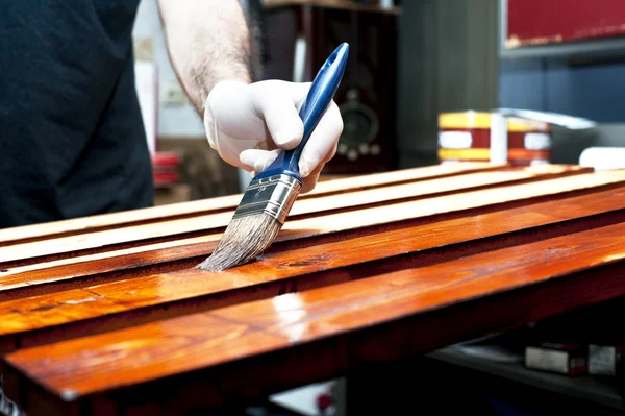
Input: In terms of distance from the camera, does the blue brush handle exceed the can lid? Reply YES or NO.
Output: NO
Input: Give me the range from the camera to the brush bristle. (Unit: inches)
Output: It's about 31.8 in away.
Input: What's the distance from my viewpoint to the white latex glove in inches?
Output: 34.5 in from the camera.
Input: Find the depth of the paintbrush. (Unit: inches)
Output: The camera is 33.0 in from the paintbrush.
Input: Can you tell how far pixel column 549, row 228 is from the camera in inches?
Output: It's 34.4 in away.
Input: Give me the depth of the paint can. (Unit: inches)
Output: Depth: 54.4 in.
